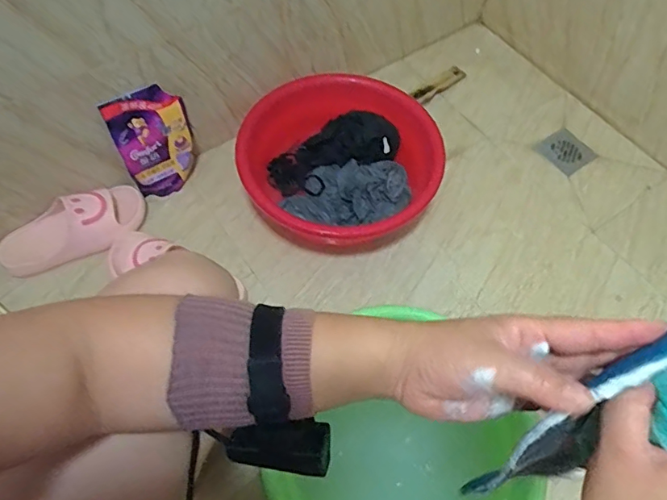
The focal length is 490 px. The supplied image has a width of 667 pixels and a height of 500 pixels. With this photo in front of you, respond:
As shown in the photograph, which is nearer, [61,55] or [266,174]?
[61,55]

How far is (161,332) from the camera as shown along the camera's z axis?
0.310 m

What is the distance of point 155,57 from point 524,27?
0.850 metres

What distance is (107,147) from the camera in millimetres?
867

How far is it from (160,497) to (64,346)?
19.5 centimetres

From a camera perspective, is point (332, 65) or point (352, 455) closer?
point (352, 455)

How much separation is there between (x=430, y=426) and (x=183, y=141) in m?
0.646

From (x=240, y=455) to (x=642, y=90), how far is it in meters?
1.069

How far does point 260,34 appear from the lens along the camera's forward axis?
915 mm

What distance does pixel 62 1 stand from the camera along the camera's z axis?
67.7 centimetres

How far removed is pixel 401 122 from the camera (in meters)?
0.990

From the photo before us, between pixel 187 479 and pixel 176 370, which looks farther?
pixel 187 479

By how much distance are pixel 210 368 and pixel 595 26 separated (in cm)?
110.9

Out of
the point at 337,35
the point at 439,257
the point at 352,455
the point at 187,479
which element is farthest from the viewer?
the point at 337,35

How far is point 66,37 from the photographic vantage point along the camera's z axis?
2.333ft

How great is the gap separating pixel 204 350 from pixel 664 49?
1059 millimetres

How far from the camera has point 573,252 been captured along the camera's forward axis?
913mm

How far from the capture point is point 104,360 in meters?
0.300

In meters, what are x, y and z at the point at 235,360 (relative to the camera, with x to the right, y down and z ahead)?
(-0.061, 0.069, 0.309)

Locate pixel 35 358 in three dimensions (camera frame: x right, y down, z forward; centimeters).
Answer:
(-16.8, 6.1, 27.8)

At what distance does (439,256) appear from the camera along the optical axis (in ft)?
3.003

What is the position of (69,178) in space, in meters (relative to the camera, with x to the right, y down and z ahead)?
(-0.467, -0.126, 0.871)

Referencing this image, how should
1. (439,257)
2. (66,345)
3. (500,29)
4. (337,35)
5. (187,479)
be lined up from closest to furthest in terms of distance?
(66,345) < (187,479) < (439,257) < (337,35) < (500,29)
